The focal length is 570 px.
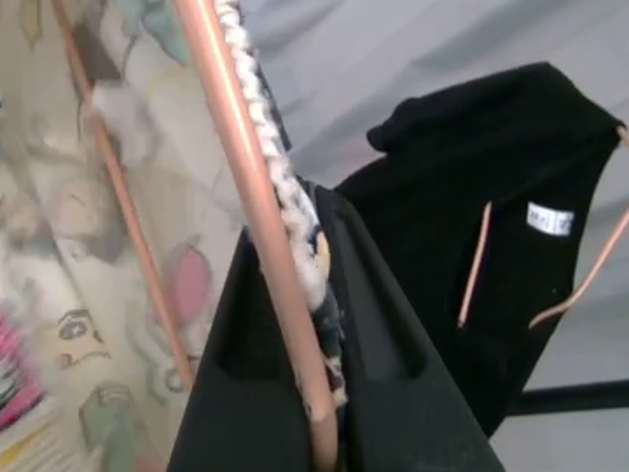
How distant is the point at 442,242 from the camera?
480 mm

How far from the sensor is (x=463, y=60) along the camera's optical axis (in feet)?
4.29

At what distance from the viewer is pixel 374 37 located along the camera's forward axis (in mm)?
1454

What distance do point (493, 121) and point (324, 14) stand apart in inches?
44.06

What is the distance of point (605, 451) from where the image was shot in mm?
1297

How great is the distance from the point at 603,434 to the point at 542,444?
0.482 ft

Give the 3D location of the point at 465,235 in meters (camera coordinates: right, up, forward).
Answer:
(0.118, 0.001, 0.467)

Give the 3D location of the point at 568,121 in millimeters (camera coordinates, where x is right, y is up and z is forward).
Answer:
(203, 93, 479)

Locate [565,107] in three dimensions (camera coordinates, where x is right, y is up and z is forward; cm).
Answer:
(20.7, 10.8, 49.5)

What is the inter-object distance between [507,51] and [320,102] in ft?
1.72

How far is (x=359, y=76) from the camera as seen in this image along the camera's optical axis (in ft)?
4.92

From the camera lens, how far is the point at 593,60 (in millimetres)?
1154

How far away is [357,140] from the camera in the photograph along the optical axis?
150.0 centimetres

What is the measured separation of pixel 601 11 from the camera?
112.9cm

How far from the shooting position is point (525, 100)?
0.53 meters
